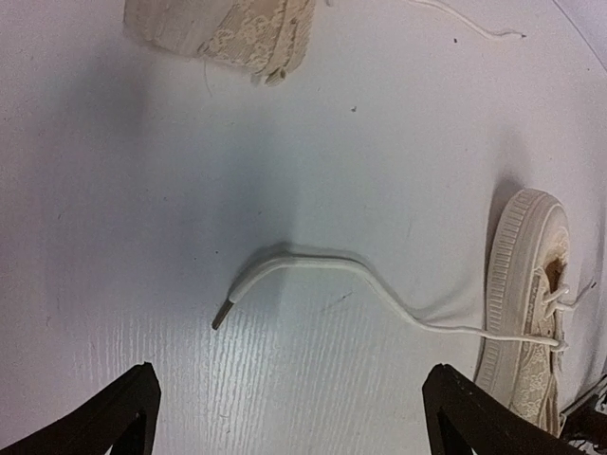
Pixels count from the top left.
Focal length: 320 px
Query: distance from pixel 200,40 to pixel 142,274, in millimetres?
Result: Roughly 117 millimetres
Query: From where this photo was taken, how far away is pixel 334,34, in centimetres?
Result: Roughly 18.9 centimetres
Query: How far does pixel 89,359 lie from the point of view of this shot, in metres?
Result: Roughly 0.141 metres
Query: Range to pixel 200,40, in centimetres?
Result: Roughly 12.0 centimetres
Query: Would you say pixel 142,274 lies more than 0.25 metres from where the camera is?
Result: No
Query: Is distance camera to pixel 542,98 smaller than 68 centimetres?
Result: Yes
